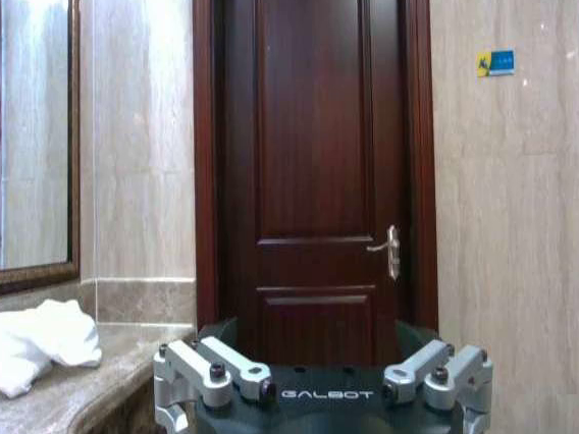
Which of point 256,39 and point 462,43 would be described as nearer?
point 462,43

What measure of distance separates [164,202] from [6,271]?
0.454 meters

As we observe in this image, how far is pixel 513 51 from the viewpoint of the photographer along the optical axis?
3.624ft

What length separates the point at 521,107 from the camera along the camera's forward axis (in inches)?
43.12

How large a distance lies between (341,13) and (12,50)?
1218mm

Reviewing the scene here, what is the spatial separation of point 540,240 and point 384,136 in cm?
58.4

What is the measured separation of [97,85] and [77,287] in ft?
1.819

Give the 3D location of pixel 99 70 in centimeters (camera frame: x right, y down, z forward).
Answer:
(-69.9, -40.3, 123.3)

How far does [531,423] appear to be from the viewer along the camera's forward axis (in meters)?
1.065

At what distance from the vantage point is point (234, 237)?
1.261 meters

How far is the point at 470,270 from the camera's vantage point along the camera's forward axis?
109.5 centimetres

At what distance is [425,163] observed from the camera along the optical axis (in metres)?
1.102

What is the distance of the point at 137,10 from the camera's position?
1.232 m

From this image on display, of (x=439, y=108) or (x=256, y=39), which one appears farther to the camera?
(x=256, y=39)

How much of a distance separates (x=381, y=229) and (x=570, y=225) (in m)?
0.614

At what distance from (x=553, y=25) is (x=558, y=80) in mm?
143

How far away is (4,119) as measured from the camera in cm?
123.3

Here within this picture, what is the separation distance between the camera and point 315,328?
1.235 m

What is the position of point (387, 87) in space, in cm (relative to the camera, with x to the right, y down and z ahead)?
(36.6, -36.3, 122.2)

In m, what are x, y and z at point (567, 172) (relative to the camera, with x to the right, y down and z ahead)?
(0.931, -0.111, 1.075)

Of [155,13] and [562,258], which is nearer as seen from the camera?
[562,258]
